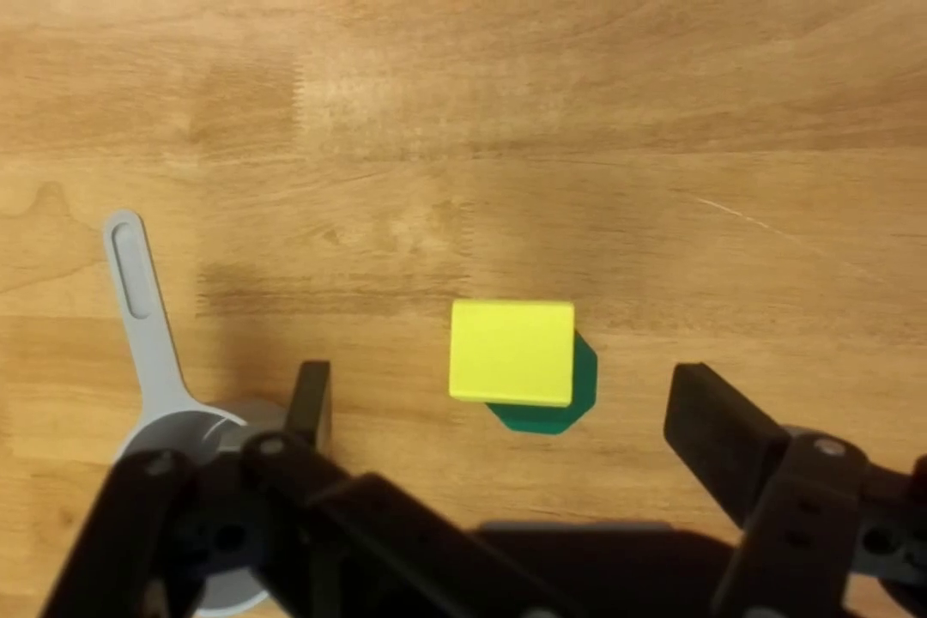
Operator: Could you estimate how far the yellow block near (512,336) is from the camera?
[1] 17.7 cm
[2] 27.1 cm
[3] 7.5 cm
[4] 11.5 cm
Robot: [1]
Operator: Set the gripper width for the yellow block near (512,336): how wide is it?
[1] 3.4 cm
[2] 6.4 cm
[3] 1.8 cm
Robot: [1]
